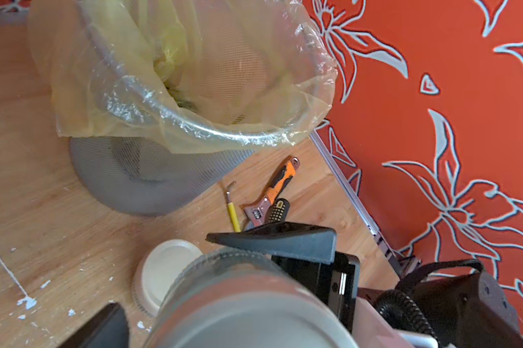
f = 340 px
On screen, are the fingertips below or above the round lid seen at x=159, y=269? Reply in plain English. In the image, the fingertips are below the round lid seen at x=159, y=269.
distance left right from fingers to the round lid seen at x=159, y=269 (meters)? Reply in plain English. Compared with the fingertips, the round lid seen at x=159, y=269 sits off to the side by 0.154 meters to the left.
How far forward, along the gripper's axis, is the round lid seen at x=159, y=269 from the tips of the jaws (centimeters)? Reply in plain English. The approach-axis offset between the TCP and the round lid seen at x=159, y=269 is 22.2 centimeters.
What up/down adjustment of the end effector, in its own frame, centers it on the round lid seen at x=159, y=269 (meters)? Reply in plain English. The gripper's vertical error to the round lid seen at x=159, y=269, expressed in its own frame, is 0.232 meters down.
